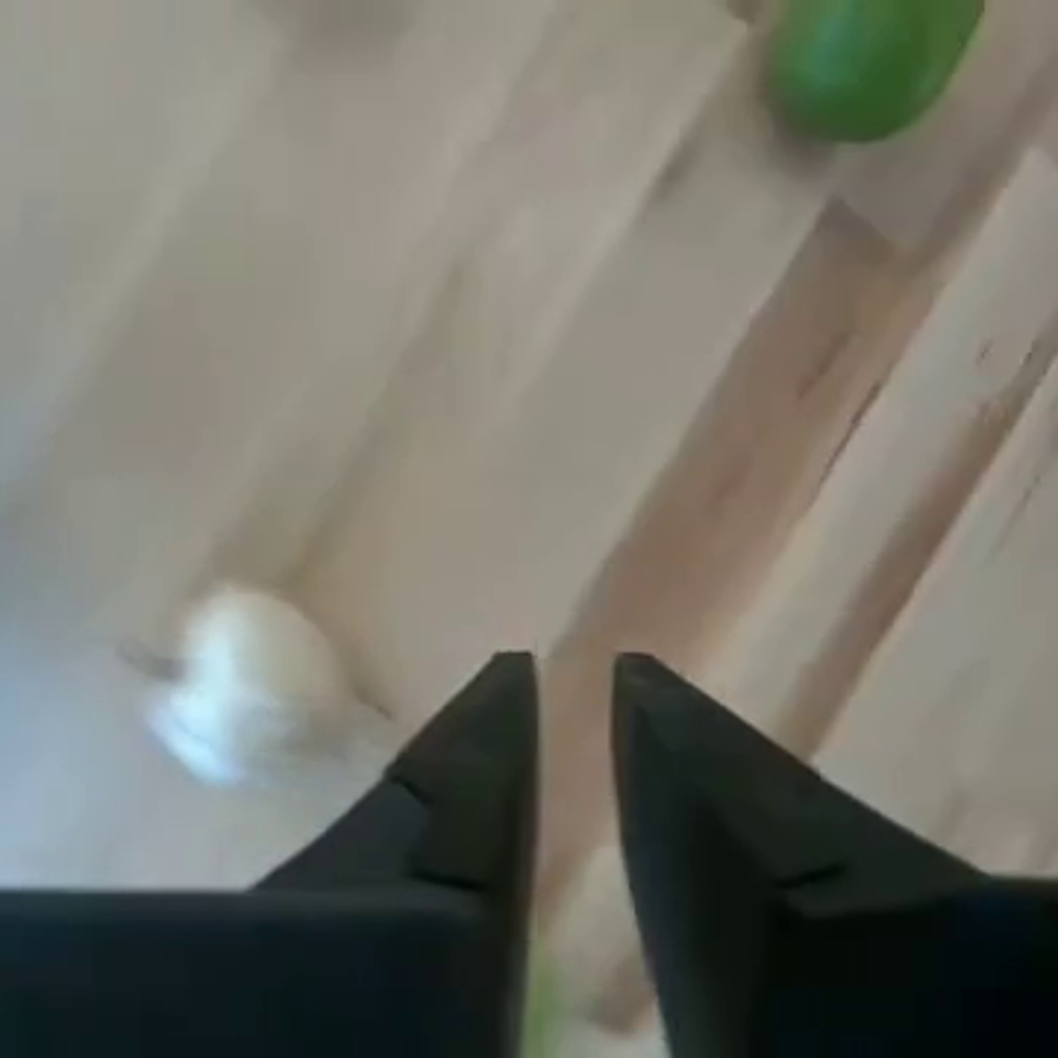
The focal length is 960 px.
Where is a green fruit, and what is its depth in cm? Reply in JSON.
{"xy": [865, 54], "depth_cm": 21.7}
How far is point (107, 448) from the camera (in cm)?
22.0
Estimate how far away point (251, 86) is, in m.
0.218
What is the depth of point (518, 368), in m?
0.241
